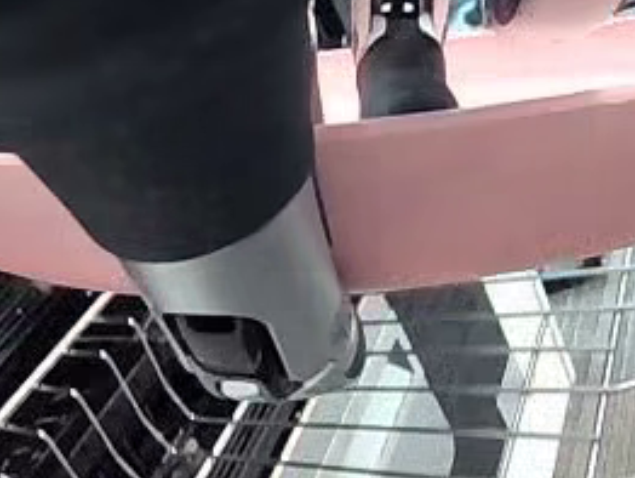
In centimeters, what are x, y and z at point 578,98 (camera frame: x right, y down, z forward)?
(3.0, -1.6, 9.3)

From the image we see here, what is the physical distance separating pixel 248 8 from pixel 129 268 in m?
0.04

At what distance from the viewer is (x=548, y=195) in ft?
0.32

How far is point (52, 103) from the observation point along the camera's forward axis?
0.203 feet

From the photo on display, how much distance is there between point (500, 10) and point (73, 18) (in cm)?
13.3

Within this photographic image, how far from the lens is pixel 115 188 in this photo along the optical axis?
2.84 inches

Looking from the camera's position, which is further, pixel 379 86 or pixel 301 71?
pixel 379 86

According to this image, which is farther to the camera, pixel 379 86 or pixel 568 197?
pixel 379 86

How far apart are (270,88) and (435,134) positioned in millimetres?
28

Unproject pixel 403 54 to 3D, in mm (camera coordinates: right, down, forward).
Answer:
(18, -39, 163)

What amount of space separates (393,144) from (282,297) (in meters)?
0.02

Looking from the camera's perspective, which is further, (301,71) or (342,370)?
(342,370)

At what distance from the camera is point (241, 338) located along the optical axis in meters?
0.10

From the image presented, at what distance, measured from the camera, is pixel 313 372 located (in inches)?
4.15

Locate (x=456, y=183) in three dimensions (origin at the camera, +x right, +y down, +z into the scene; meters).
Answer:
(0.017, -0.007, 0.095)

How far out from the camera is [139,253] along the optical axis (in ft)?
0.26

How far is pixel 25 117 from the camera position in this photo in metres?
0.06

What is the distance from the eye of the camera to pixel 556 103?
93mm

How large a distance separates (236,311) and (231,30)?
38mm

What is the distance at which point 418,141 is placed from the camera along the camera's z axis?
0.09 meters
